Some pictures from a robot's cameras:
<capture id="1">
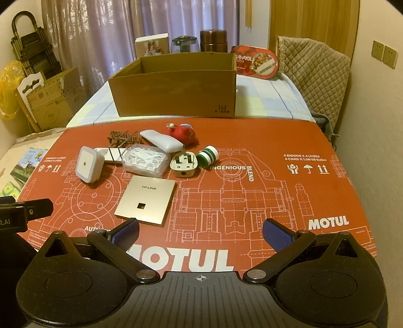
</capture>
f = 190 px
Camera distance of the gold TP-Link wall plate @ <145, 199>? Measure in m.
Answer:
0.298
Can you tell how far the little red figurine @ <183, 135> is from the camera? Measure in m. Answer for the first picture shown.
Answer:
0.369
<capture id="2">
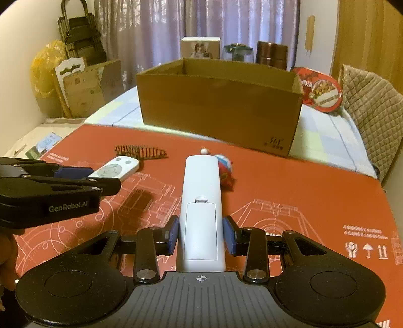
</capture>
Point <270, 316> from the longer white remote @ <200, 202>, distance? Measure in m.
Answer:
0.116
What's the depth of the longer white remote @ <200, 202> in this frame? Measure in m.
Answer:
0.151
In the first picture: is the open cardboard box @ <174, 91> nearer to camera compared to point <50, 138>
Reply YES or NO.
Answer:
YES
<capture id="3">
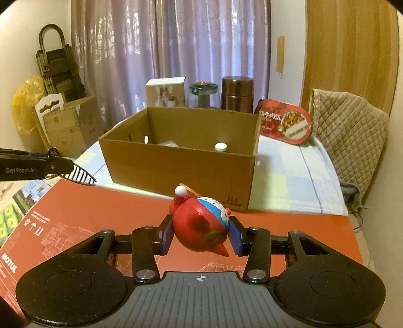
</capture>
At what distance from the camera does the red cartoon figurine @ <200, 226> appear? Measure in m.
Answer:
0.114
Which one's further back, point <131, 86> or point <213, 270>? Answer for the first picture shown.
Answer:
point <131, 86>
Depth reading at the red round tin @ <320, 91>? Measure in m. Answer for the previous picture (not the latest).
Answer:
0.483
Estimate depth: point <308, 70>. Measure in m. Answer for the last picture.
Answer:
0.525
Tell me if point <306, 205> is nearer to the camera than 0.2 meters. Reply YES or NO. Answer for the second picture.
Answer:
NO
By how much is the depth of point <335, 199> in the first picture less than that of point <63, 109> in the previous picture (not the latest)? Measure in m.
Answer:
0.841
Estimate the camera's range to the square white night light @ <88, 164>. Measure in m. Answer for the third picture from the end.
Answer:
0.317
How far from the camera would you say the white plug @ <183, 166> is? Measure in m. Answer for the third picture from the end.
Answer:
0.331
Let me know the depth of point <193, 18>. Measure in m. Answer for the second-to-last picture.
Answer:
1.080
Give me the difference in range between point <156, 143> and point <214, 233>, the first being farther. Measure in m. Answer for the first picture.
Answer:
0.094
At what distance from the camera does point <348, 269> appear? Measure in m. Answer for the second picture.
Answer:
0.047
